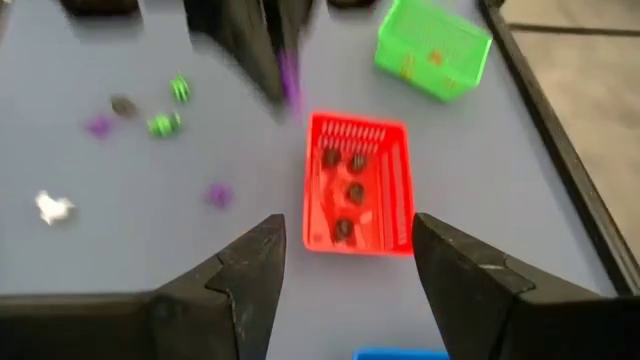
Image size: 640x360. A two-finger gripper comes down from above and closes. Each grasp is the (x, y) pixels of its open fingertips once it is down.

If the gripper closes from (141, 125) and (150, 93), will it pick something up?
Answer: No

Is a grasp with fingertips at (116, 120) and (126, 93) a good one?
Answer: Yes

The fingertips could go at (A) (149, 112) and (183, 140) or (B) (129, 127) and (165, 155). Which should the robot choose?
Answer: A

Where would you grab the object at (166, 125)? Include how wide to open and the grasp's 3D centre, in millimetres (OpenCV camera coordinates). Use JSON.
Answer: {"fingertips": [[155, 116], [177, 136]], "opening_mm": 38, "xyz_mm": [-174, -62, 375]}

